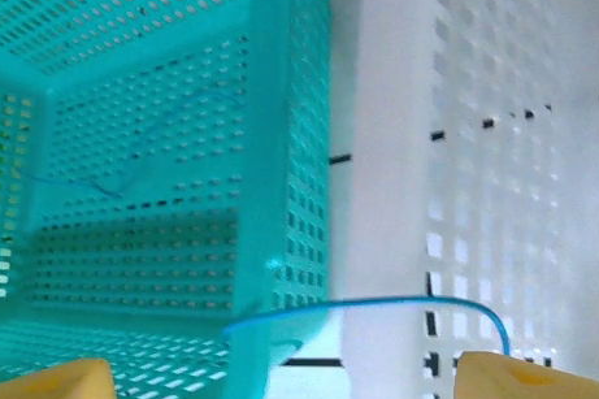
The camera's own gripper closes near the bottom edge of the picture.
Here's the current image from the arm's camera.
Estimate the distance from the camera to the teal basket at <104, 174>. The depth of the teal basket at <104, 174> is 37.9 cm.
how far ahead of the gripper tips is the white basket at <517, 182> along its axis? Projected onto the approach axis, the distance from the fingertips to the white basket at <517, 182> comes to 8.9 cm.
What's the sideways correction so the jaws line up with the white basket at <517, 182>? Centering the tool tip on the white basket at <517, 182> calls for a sideways translation of 8.2 cm right.
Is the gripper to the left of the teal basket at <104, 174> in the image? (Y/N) N
